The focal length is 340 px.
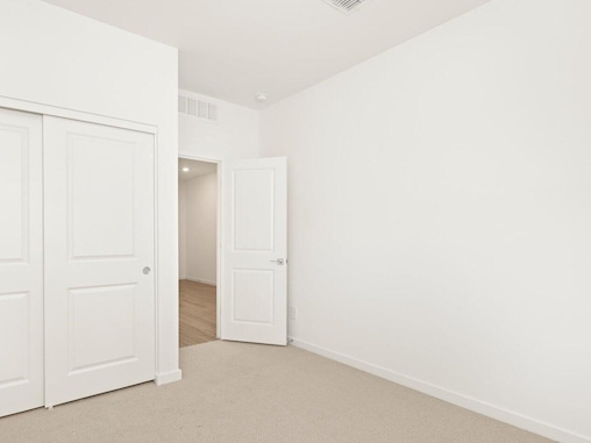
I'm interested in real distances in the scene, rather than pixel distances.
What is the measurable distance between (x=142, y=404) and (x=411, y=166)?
9.19 feet

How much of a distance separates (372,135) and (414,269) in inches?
49.9

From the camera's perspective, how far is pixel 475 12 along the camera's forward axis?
263 cm

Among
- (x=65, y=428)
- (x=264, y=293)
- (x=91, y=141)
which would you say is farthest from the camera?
(x=264, y=293)

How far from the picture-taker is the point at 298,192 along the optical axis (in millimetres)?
3978

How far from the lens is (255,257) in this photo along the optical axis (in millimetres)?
3897

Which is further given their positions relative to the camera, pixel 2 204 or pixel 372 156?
pixel 372 156

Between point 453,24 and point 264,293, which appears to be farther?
point 264,293

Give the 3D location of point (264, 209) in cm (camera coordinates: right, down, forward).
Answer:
(-36, -13, 390)

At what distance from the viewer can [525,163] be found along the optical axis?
7.76 ft

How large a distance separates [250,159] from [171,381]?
2.45m

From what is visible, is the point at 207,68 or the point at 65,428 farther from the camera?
the point at 207,68

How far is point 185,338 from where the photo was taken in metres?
3.94

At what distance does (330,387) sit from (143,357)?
61.7 inches

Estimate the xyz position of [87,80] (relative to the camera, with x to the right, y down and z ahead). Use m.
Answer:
(-1.54, -1.04, 2.47)

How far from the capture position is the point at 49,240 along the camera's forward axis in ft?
7.49

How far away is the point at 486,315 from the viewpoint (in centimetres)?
247

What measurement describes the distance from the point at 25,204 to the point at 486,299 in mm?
3284

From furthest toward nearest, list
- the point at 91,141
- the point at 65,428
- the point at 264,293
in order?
1. the point at 264,293
2. the point at 91,141
3. the point at 65,428

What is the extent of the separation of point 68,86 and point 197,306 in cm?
411

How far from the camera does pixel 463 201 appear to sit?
2.64 meters

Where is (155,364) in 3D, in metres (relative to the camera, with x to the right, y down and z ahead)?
(-1.18, 1.21, 2.72)

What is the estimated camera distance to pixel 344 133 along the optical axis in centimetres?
349
